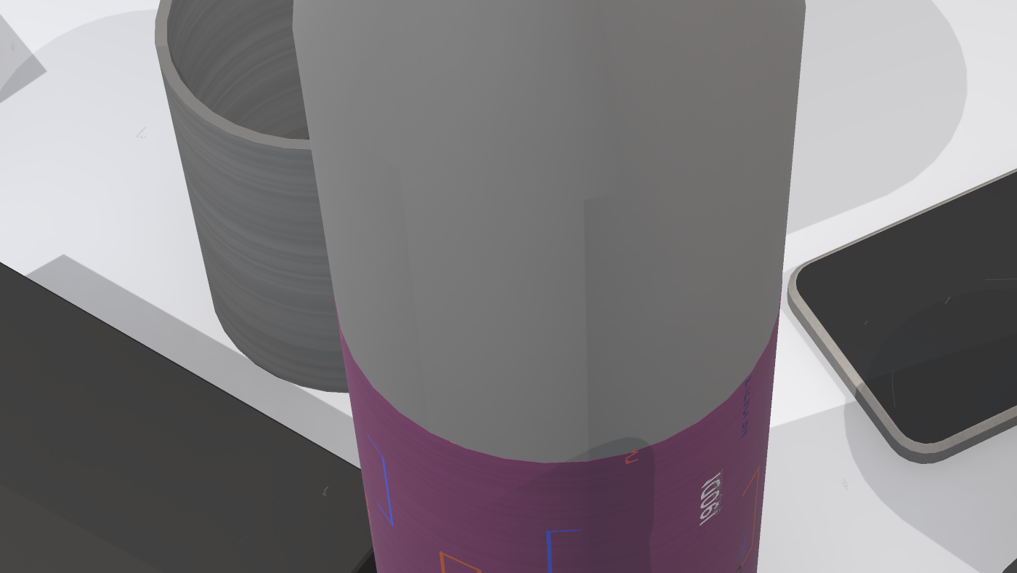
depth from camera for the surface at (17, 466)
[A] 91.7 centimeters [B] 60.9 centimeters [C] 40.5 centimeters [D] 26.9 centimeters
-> [B]
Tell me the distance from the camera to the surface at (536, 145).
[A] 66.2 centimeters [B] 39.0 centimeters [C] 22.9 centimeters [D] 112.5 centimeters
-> [B]
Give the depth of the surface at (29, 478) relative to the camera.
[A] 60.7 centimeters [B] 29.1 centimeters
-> [A]
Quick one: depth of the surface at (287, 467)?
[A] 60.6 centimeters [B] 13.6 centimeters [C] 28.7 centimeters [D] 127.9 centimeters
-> [A]
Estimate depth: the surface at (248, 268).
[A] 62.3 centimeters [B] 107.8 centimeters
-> [A]
